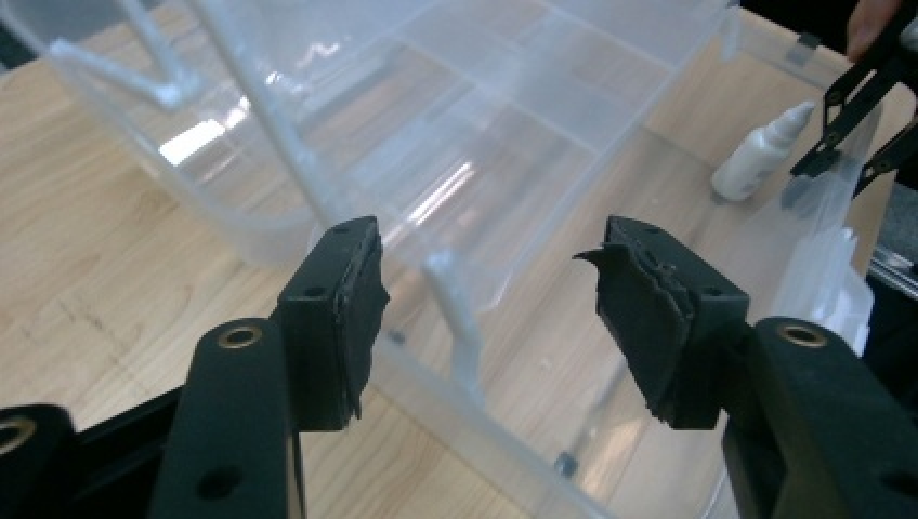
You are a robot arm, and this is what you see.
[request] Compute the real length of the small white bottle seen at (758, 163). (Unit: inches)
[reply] 3.3 in
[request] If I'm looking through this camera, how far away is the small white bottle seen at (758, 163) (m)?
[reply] 0.329 m
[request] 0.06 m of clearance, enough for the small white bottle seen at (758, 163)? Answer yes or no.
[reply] yes
